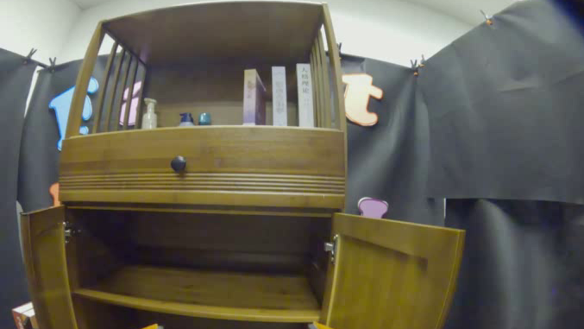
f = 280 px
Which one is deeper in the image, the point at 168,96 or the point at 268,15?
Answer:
the point at 168,96
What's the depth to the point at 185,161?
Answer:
43.3 centimeters
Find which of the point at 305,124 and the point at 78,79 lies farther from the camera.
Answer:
the point at 305,124
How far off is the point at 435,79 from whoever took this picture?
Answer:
108.3 centimeters
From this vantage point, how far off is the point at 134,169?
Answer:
42.4 centimeters
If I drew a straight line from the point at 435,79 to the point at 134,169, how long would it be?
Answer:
123.2 centimeters
